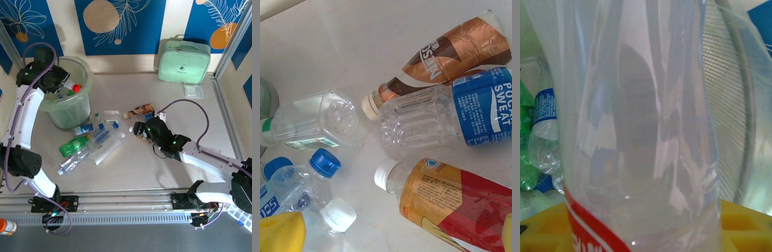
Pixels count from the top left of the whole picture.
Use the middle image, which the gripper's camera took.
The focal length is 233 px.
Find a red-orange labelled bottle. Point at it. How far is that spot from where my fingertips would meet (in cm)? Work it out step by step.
Where the fingertips would meet: pixel (404, 224), depth ≈ 9.4 cm
Red-orange labelled bottle: pixel (460, 213), depth ≈ 16.1 cm
Ahead = object depth − fingertip depth = 16.1 − 9.4 = 6.7 cm
Right of the fingertips ≈ 4.0 cm
Down from the fingertips ≈ 1.6 cm
Distance = √(ahead² + right² + down²) = √(6.7² + 4.0² + 1.6²) = 8.0 cm
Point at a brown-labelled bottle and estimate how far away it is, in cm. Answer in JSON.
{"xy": [460, 50], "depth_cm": 21.2}
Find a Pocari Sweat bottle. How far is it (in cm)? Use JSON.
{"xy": [473, 109], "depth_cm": 18.3}
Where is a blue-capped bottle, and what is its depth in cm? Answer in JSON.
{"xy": [302, 184], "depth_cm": 24.9}
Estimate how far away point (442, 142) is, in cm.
20.3
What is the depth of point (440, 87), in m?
0.206
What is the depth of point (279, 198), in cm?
23.8
